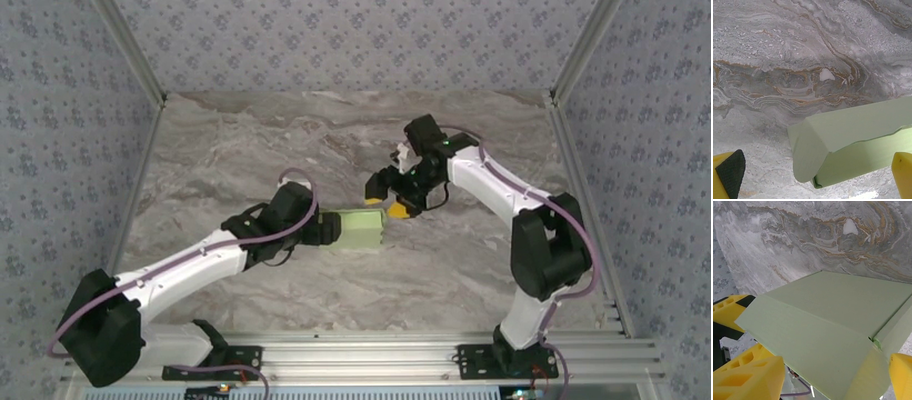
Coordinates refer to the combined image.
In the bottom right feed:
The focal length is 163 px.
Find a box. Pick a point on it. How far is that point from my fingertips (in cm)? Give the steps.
Where the fingertips would meet: at (836, 361), depth: about 9.3 cm
Box: at (834, 333), depth: about 11.2 cm
Forward = object depth - fingertip depth = 11.2 - 9.3 = 1.9 cm
Right of the fingertips: about -0.1 cm
Down from the fingertips: about -1.3 cm
Total distance = sqrt(forward^2 + right^2 + down^2) = sqrt(1.9^2 + (-0.1)^2 + (-1.3)^2) = 2.3 cm
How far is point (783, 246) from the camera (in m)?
0.29
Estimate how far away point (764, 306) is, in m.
0.17
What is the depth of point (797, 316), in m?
0.14
